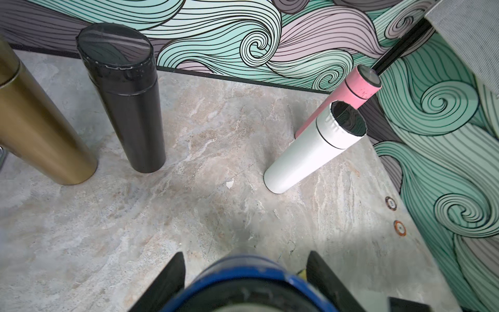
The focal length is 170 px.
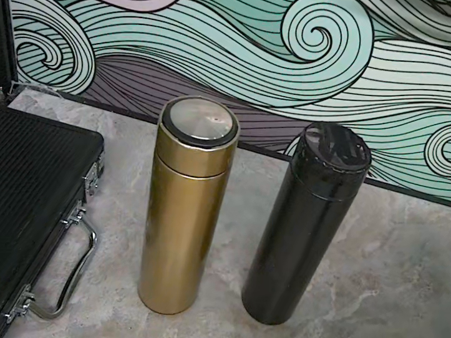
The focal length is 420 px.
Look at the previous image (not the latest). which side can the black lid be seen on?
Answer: left
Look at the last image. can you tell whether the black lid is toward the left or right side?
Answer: right
